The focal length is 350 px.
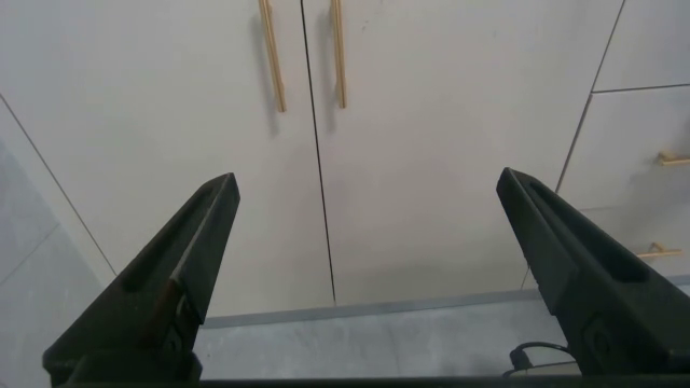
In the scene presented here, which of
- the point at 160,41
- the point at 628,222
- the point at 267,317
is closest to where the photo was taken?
the point at 160,41

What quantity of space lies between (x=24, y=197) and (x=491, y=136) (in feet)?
2.183

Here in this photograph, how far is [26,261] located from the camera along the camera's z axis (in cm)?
49.0

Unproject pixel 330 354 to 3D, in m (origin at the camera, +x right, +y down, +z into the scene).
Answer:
(-0.026, 0.334, 0.741)

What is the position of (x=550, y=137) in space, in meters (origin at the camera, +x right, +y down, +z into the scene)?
(0.307, -0.086, 0.518)

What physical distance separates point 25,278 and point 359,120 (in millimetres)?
514

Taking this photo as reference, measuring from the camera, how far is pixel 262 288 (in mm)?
665

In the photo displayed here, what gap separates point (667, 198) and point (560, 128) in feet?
0.935

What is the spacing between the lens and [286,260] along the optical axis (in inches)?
24.63

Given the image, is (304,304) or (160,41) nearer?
(160,41)

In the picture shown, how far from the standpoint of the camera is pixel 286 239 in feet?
1.962

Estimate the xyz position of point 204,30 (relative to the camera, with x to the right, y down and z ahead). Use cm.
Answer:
(-15.8, -18.8, 40.1)

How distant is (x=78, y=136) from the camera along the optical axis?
466 mm

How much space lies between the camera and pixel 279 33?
40.9 cm

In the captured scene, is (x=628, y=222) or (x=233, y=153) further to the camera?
(x=628, y=222)

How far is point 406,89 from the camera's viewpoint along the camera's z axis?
1.508 feet

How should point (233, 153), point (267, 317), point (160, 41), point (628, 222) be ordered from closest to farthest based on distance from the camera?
point (160, 41), point (233, 153), point (628, 222), point (267, 317)

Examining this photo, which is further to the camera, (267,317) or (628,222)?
(267,317)

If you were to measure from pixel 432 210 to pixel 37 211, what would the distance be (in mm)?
596

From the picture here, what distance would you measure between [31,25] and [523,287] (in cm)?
87.3

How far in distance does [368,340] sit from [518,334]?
32.3 centimetres

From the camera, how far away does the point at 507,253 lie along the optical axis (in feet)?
2.154

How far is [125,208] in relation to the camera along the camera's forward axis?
537mm
